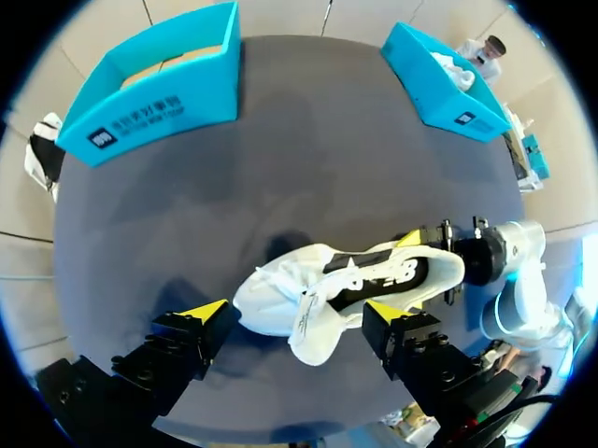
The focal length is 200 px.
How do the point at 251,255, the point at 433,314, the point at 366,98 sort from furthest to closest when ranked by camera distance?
the point at 366,98
the point at 433,314
the point at 251,255

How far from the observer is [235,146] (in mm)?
286

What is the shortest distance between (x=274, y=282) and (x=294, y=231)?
9.5 centimetres

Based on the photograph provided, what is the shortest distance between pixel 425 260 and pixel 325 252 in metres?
0.160

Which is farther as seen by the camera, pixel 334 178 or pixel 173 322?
pixel 334 178

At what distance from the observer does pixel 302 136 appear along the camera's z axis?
0.988 feet

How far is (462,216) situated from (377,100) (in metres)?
0.317

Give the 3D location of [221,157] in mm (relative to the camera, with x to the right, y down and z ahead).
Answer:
(-119, -112, 281)

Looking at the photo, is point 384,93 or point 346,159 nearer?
point 346,159

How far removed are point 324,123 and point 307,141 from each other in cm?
5.2

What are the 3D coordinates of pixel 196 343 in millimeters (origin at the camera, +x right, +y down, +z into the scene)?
(-44, 50, 68)

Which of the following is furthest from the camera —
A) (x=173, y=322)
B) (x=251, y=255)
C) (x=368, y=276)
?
(x=251, y=255)

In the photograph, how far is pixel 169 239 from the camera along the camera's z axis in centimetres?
25.7

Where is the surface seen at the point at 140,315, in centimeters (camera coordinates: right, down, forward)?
(-26.8, 14.9, 23.3)

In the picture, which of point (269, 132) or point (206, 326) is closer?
point (206, 326)

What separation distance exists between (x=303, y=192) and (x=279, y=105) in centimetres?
17.4

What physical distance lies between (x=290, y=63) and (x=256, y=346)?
549mm

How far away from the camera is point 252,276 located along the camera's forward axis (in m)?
0.225

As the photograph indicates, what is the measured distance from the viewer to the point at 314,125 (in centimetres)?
30.7

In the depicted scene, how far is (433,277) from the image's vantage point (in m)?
0.226

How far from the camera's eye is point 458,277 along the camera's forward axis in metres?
0.177

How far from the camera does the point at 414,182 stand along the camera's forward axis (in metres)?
0.319

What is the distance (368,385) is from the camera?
261 mm
